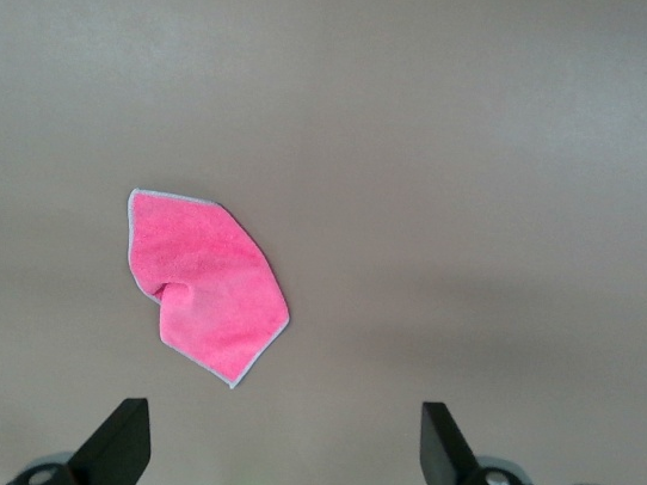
> How far is it from the fingertips to the pink cloth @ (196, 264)? Measure in cm. A rough figure will do.
Around 43cm to the pink cloth.
